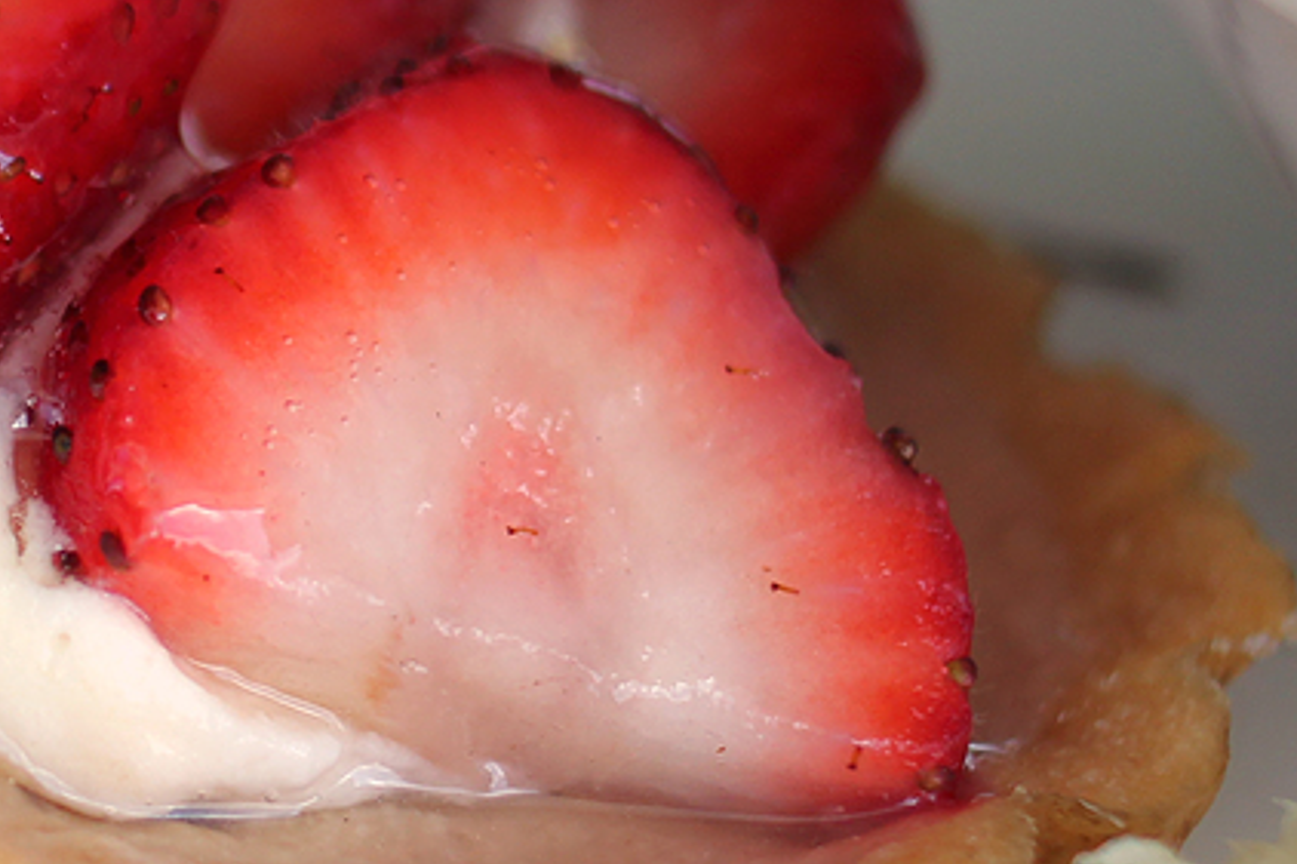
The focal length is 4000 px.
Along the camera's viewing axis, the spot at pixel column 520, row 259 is 0.147 m out.
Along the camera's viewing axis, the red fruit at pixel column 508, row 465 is 0.147 m out.
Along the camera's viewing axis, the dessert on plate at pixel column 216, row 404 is 0.144 m out.
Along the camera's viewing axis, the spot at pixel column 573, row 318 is 0.147 m out.
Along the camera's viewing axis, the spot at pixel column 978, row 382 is 0.173 m out.
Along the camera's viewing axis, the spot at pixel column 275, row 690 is 0.147 m out.
